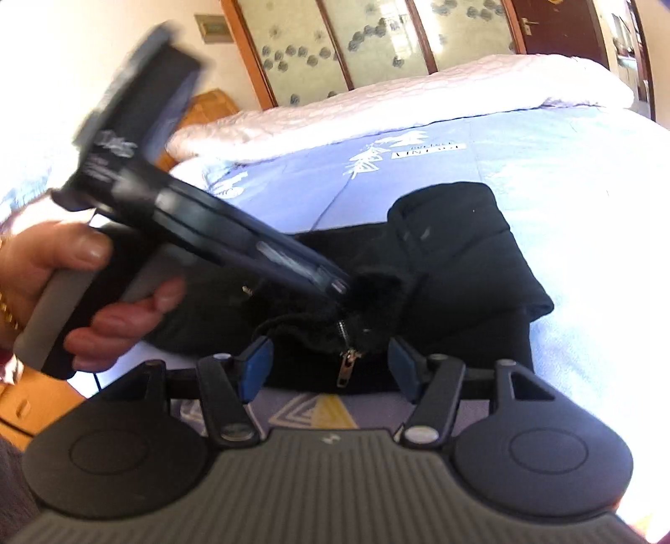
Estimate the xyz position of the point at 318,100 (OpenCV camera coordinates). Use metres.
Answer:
(-0.089, -1.226, 2.061)

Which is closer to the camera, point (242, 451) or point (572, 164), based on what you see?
point (242, 451)

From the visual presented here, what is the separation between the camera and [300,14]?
164.3 centimetres

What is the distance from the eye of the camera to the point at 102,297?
0.123 m

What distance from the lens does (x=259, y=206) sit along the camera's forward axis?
69.9 cm

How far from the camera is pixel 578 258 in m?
0.236

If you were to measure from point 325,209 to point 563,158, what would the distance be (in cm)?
46.1

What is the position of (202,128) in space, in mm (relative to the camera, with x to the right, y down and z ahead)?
(-608, -657, 1287)

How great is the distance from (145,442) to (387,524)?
0.047m

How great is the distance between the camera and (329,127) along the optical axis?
968 mm

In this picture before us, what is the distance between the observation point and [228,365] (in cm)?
8.9

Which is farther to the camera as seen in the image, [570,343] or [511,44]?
[511,44]

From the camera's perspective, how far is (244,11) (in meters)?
1.674

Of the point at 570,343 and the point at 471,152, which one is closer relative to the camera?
the point at 570,343

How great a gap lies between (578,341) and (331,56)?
224.5 centimetres

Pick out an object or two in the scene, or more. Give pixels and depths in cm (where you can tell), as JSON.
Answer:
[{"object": "pale quilt", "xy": [377, 109], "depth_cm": 88.8}, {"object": "blue printed bedspread", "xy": [545, 159], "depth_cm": 44.2}, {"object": "rounded folded mass", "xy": [461, 234]}]

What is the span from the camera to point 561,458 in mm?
38

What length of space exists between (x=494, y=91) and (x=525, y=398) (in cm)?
92.1
